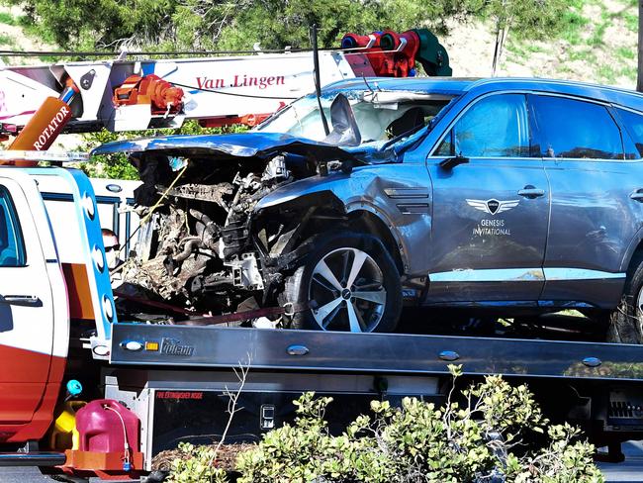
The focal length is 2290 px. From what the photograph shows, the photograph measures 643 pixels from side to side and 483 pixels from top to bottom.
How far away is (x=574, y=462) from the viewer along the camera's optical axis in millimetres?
11062

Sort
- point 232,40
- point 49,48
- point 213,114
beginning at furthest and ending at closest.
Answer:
point 49,48 > point 232,40 > point 213,114

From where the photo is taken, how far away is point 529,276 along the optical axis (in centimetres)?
1509

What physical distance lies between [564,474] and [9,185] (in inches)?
130

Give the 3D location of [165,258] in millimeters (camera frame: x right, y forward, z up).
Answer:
(-957, 14047, -106)

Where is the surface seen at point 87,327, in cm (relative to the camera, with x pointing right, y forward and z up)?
(-123, 1204, -45)

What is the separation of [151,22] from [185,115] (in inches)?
805

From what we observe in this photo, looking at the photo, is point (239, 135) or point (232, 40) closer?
point (239, 135)

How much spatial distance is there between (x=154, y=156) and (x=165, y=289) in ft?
2.66

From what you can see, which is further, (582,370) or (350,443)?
(582,370)

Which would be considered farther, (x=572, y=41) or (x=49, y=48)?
(x=572, y=41)

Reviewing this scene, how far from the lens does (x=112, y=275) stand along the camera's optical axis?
14758 millimetres

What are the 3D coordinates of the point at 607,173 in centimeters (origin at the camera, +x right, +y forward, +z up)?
(197, 1573, 47)

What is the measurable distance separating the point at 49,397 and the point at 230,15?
91.5ft

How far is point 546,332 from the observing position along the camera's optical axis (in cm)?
1756

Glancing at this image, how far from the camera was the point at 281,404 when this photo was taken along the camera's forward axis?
12.4 metres

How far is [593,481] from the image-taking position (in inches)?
421

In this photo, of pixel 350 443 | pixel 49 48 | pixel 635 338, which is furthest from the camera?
pixel 49 48

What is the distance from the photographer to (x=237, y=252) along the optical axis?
13.2 meters

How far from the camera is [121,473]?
1170 centimetres

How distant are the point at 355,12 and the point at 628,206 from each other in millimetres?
22883

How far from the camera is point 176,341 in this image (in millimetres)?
11516

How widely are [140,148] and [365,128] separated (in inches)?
115
